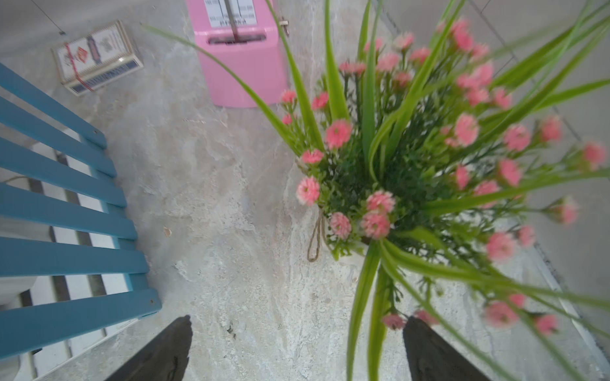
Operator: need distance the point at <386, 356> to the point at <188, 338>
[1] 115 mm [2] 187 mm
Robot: [2] 187 mm
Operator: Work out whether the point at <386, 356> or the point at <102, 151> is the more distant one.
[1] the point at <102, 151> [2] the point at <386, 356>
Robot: [1] the point at <102, 151>
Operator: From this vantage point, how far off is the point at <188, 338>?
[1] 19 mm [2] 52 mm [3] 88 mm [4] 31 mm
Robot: [3] 88 mm
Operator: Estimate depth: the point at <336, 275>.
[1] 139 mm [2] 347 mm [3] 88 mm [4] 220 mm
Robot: [4] 220 mm
